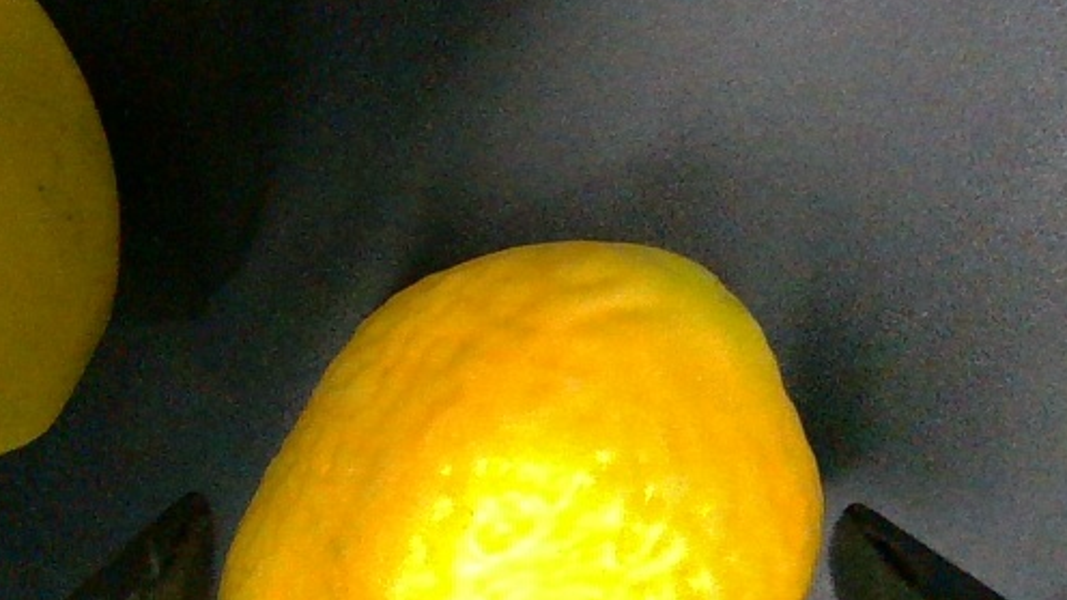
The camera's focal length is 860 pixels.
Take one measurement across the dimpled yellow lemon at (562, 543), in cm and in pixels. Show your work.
True span ≈ 5.7 cm
Endpoints: (233, 543), (820, 543)
Apparent span = 820 - 233 = 587 px
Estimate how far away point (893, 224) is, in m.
0.103
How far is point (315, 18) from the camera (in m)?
0.114
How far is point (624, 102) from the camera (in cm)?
10.6
